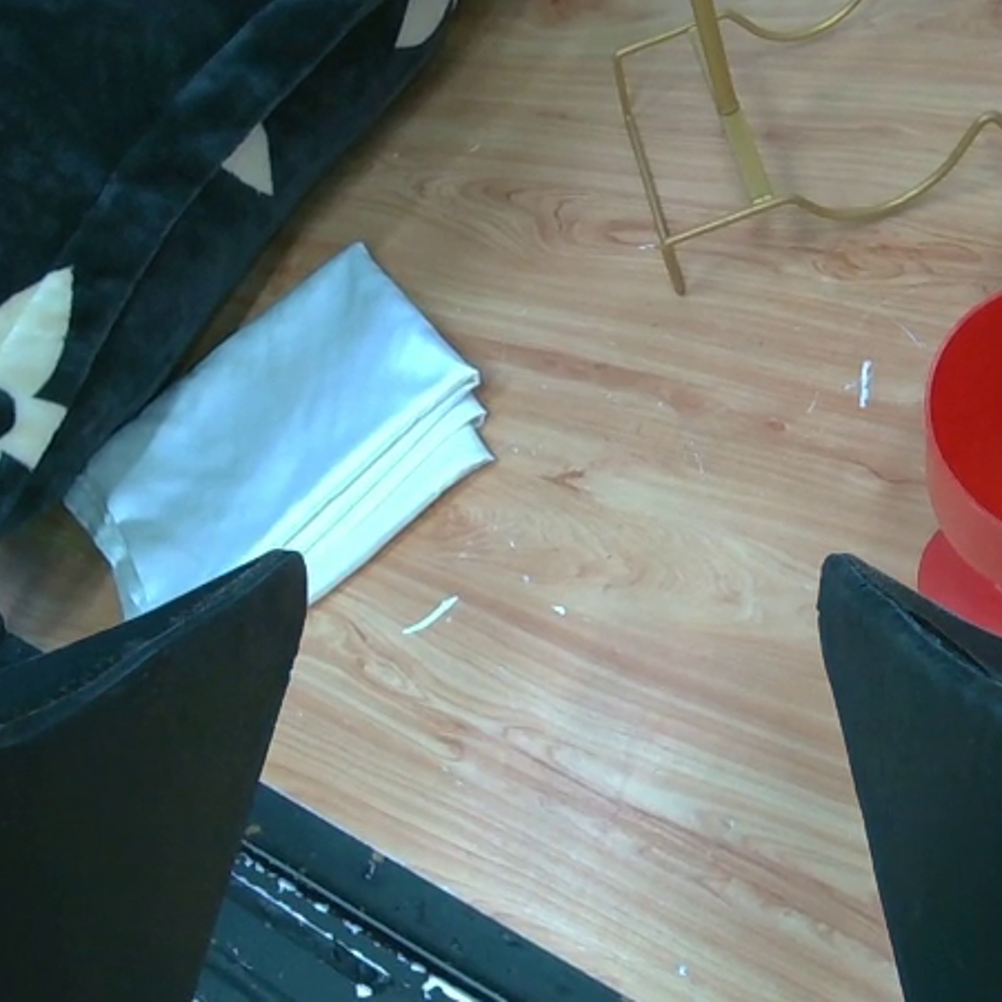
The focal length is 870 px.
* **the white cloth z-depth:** 20.0 inches
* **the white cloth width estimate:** 9.4 inches
